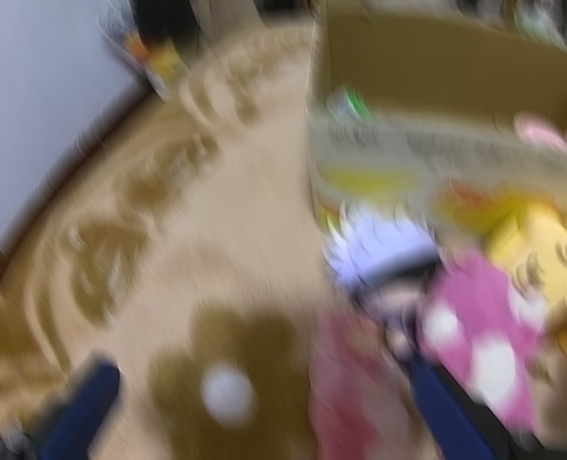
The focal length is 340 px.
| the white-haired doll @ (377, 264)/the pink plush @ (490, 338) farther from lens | the white-haired doll |
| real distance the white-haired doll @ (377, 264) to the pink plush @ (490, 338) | 73 mm |
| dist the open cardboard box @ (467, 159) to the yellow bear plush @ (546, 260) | 80 mm |
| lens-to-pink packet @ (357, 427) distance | 158 mm |
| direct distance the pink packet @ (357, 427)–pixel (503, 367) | 85 mm |
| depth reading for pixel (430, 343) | 149 mm |
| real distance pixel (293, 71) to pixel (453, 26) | 200 mm |
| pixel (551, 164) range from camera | 147 mm |
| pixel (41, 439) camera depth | 53 mm |
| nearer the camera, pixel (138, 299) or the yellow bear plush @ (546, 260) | the yellow bear plush @ (546, 260) |
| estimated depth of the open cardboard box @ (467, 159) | 163 mm |
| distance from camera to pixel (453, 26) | 219 mm |
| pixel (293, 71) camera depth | 376 mm |
